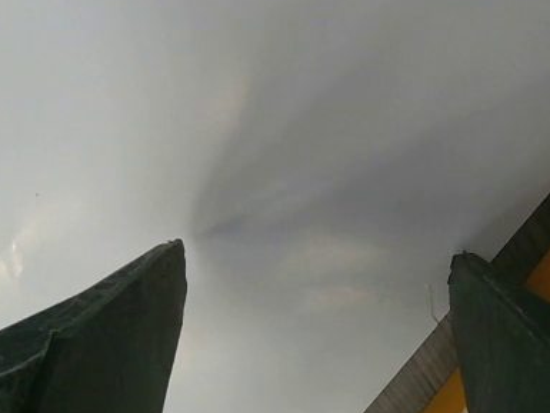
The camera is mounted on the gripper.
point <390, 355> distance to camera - 16 centimetres
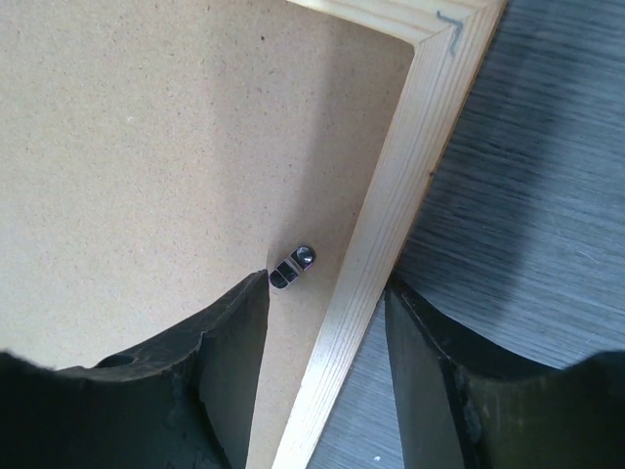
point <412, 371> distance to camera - 9 centimetres
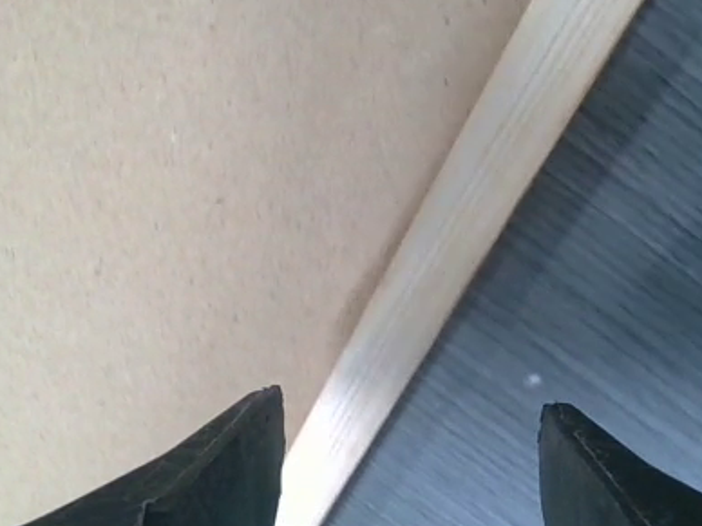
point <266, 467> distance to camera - 13 centimetres
